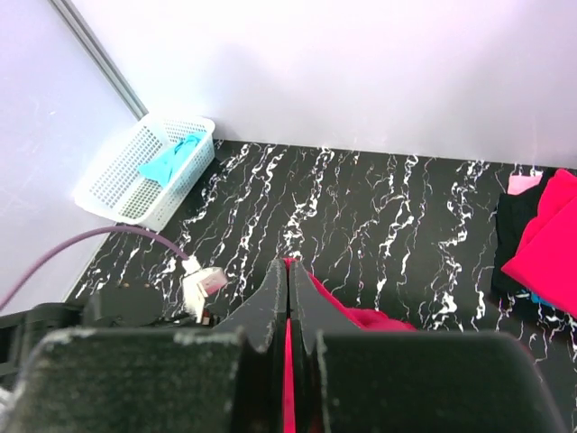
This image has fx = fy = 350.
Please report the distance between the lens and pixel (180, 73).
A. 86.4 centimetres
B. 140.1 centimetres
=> A.
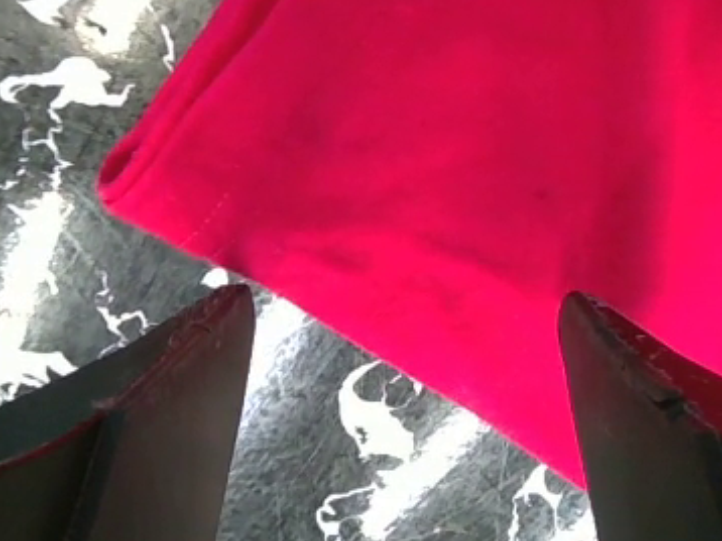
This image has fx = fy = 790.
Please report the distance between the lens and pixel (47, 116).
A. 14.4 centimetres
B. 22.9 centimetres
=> A.
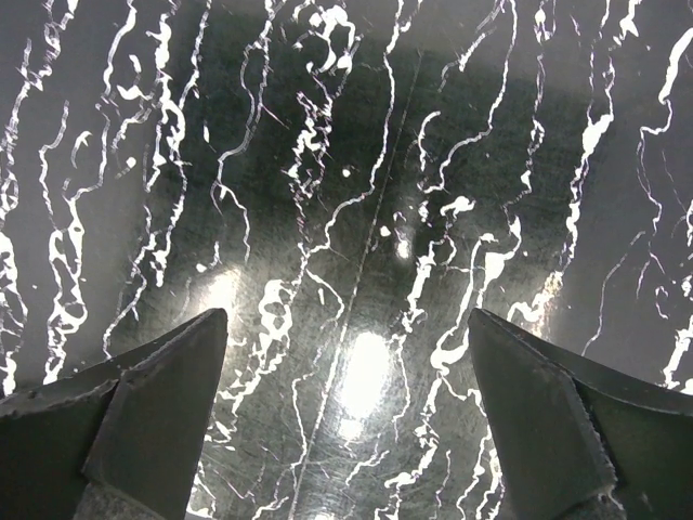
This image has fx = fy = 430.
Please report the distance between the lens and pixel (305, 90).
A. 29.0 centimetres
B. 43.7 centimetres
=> A.
